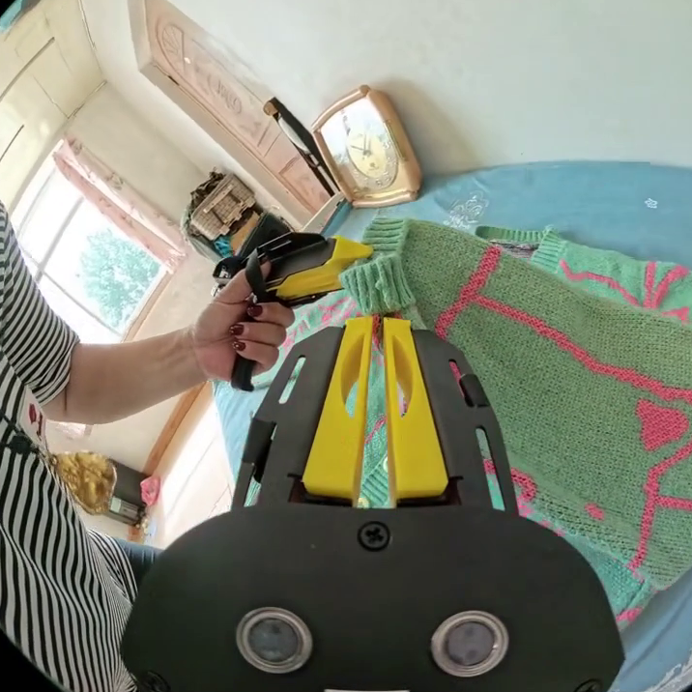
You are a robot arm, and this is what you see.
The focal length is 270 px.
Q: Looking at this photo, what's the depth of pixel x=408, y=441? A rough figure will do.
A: 3 inches
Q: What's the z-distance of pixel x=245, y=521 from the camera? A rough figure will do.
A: 2 inches
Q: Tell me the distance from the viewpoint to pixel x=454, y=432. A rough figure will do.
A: 3 inches
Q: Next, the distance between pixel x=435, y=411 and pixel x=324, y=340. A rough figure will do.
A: 2 inches
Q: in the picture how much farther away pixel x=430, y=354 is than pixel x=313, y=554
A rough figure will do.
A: 2 inches
